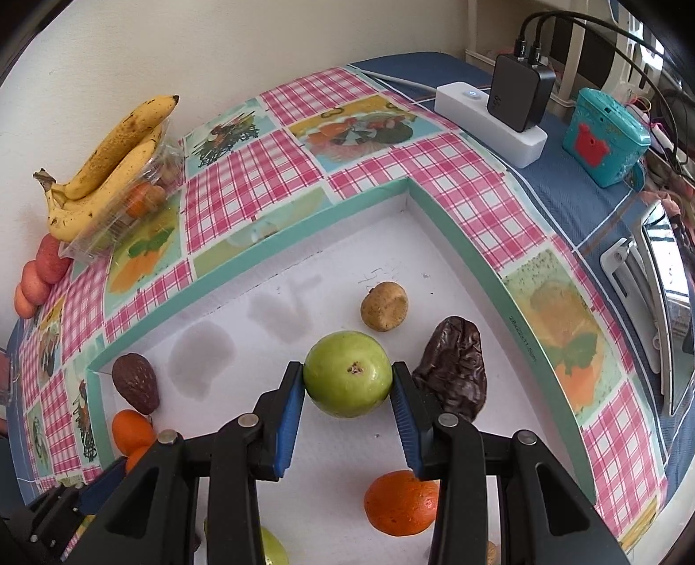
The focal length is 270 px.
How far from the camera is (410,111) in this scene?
0.779 ft

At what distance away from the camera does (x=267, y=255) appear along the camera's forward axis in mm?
160

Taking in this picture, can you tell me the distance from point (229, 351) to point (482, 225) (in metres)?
0.189

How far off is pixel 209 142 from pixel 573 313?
0.408 m

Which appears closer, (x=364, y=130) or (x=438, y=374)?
(x=438, y=374)

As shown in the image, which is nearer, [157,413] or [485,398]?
[485,398]

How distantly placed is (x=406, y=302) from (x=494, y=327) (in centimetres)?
5.5

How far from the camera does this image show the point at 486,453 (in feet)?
0.205

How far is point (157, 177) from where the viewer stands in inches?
7.93

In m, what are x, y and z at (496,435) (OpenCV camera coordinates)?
(0.049, 0.049, 0.069)

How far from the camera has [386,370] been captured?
0.101m

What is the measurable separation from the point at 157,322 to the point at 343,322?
0.130 meters

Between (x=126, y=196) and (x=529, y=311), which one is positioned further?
(x=126, y=196)

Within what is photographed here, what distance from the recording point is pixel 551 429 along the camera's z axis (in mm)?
102

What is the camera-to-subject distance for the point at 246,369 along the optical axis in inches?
5.92

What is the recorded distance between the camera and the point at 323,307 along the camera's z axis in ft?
0.524

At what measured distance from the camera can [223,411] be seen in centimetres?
14.1

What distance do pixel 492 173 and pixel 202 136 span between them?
34.5cm

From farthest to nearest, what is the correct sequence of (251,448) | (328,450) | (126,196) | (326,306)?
(126,196)
(326,306)
(328,450)
(251,448)

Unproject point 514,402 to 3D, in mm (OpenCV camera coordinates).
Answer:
(94, 65, 120)

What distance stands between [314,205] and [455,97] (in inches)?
7.13

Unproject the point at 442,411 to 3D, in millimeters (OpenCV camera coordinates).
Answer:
(32, 43, 79)

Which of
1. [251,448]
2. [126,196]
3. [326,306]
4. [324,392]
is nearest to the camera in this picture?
[251,448]
